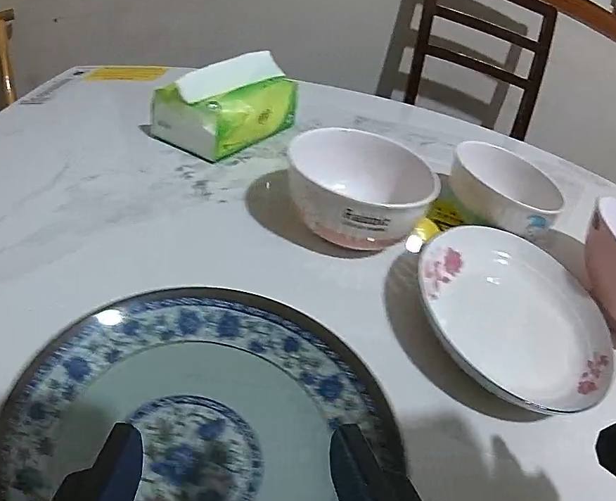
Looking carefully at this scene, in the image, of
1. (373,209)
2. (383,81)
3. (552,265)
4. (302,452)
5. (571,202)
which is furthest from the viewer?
(383,81)

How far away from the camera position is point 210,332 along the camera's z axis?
0.236 m

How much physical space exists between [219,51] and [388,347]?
108.8cm

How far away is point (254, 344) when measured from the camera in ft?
0.775

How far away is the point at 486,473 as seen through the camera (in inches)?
8.25

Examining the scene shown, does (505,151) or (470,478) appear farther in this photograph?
(505,151)

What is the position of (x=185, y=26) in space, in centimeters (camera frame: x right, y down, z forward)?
(-30.8, -64.2, 106.7)

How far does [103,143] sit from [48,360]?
30.3 cm

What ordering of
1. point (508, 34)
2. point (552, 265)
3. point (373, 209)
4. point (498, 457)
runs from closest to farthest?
point (498, 457) → point (373, 209) → point (552, 265) → point (508, 34)

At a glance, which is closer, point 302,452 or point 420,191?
point 302,452

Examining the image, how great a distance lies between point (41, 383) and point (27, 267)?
0.127m

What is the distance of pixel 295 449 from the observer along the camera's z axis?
19.9 cm

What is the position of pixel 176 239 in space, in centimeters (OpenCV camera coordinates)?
(-9.8, -1.0, 31.5)

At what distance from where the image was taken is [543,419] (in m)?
0.244

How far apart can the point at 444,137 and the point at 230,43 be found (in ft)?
2.578

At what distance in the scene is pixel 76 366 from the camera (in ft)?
0.650

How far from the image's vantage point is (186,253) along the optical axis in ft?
1.000

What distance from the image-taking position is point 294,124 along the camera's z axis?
50.4 centimetres

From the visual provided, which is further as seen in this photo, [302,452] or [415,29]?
[415,29]

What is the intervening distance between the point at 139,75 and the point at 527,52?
3.368 ft

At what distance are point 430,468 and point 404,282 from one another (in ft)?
0.472

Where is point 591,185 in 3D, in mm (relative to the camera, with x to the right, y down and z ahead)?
(457, -122, 583)

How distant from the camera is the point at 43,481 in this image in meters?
0.151
